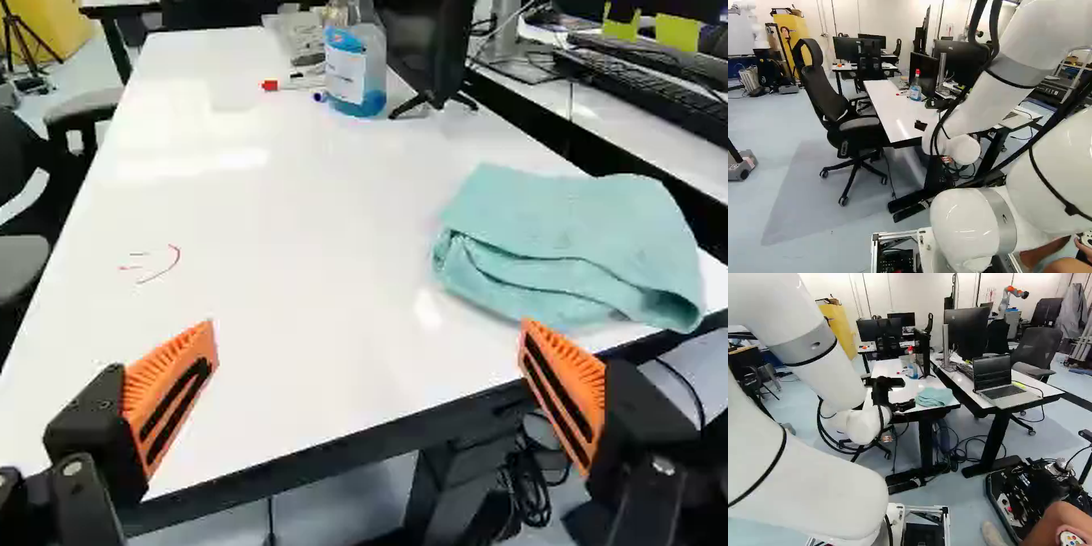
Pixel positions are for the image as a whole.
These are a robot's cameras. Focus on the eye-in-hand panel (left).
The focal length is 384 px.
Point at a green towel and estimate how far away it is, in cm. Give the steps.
Pixel: (573, 240)
Edges: (435, 240), (698, 259)
Span in pixels = √((698 - 435)² + (259 - 240)²) = 264 px
True span ≈ 22.0 cm
Distance = focal length · true span / span in pixels = 384 · 22.0 / 264 = 32.0 cm
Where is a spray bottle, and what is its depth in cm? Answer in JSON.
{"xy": [357, 63], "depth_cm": 56.8}
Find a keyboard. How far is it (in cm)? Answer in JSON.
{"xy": [677, 97], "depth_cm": 59.2}
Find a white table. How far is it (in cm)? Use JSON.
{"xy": [302, 304], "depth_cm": 31.0}
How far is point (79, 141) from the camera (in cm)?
74.7
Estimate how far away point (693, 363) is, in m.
1.20
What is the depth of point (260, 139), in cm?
55.2
